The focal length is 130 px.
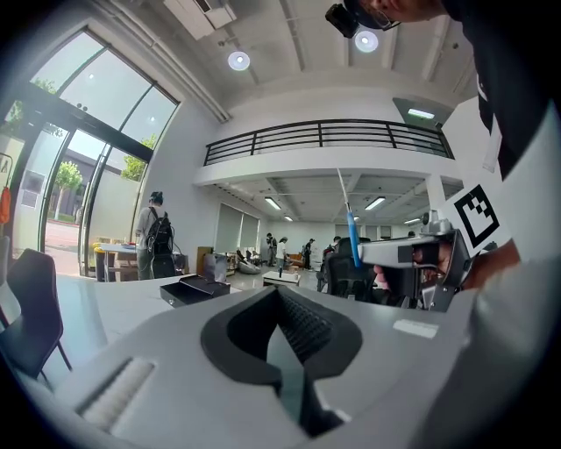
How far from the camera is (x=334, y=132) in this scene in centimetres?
237.2

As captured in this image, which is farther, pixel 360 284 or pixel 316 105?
pixel 316 105

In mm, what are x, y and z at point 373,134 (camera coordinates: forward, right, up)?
(2120, 2010, 1857)

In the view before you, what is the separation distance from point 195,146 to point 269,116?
216.8 centimetres

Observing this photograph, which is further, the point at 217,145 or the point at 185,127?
the point at 217,145

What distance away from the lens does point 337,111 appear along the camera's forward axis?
239.6 centimetres

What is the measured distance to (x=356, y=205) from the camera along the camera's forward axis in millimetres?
4426

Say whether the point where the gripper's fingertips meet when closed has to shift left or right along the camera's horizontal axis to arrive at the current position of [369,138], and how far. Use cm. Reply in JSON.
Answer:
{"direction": "right", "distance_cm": 188.2}

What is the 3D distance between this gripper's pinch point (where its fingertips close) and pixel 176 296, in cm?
77.2

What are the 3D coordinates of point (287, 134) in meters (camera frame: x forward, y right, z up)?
(2.705, 0.207, 2.023)

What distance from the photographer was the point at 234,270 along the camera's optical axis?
486.8cm

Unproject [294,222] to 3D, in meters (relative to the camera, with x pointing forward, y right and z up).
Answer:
(5.901, 0.719, 0.029)

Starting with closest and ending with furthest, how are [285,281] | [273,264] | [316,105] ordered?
[285,281] < [316,105] < [273,264]

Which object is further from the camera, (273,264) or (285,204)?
(273,264)

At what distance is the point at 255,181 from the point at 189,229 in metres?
2.14

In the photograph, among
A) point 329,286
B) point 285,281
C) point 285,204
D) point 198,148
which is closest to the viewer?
point 329,286

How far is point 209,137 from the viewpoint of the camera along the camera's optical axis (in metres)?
3.36

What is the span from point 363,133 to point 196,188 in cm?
422.9

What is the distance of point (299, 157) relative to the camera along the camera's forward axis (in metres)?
2.30

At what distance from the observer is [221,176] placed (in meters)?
2.80

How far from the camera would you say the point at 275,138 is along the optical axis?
2.78 metres

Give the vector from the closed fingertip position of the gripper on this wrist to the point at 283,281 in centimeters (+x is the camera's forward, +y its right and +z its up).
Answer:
(196.7, 8.3, -92.0)

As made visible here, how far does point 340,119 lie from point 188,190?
13.116 feet

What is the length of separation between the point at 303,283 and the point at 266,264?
2316 mm

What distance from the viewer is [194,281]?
61.8cm

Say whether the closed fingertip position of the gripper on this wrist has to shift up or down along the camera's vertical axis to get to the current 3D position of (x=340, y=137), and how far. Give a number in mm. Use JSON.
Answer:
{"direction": "up", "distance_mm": 1844}

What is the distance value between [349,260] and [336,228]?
4764mm
